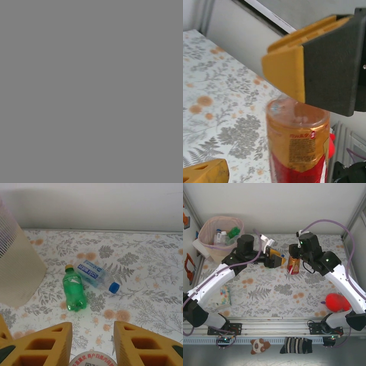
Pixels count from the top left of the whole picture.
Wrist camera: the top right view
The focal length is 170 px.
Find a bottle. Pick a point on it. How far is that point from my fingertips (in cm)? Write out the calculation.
Where the fingertips would meet: at (302, 166), depth ≈ 9.3 cm
Bottle: at (299, 150), depth ≈ 13.9 cm
Ahead = object depth - fingertip depth = 13.9 - 9.3 = 4.6 cm
Right of the fingertips ≈ -0.2 cm
Down from the fingertips ≈ 0.4 cm
Distance = √(ahead² + right² + down²) = √(4.6² + (-0.2)² + 0.4²) = 4.6 cm
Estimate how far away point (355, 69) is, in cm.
9.6
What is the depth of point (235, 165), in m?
0.41
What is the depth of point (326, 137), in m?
0.15
